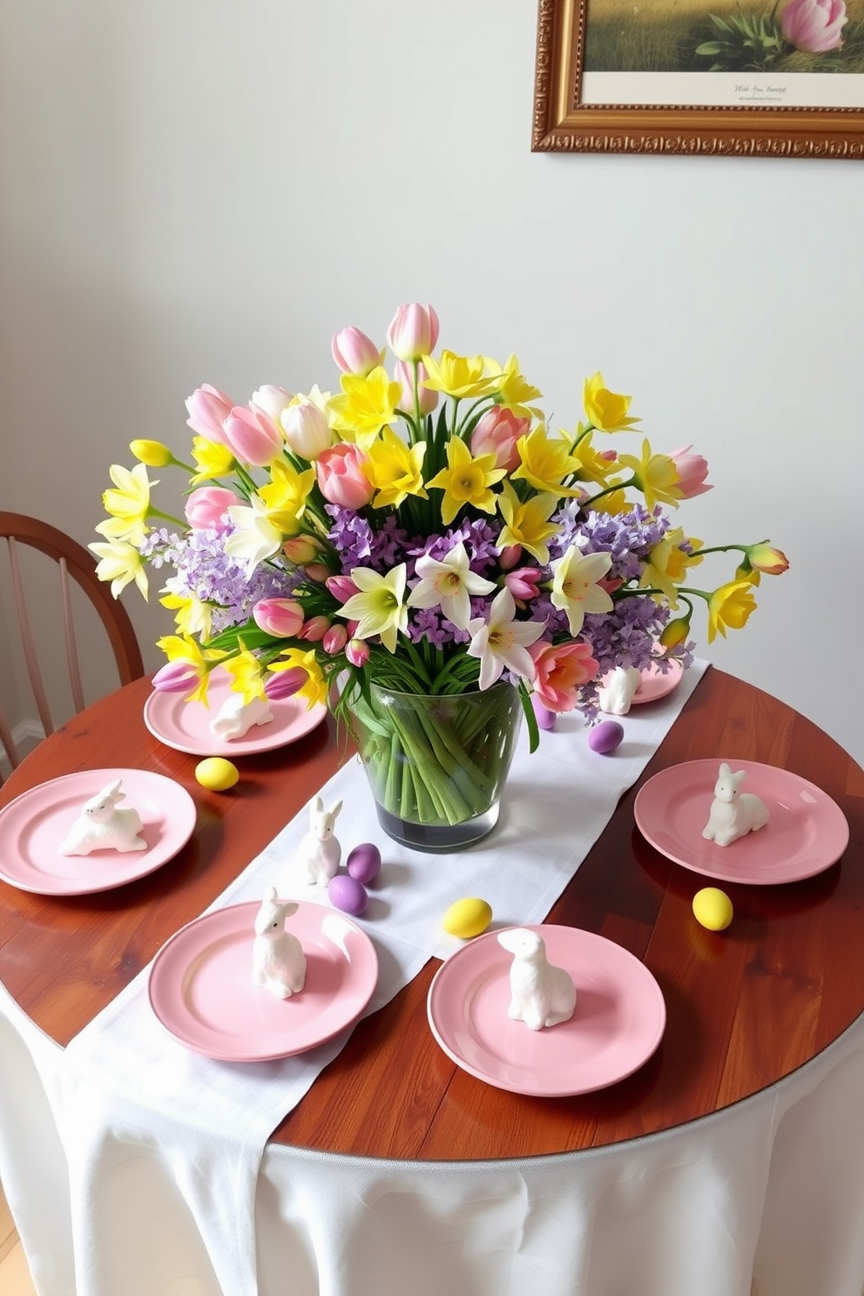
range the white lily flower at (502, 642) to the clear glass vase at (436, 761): 0.8ft.
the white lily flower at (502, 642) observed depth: 4.7ft.
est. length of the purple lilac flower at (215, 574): 0.5ft.
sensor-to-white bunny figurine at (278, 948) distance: 4.9ft.
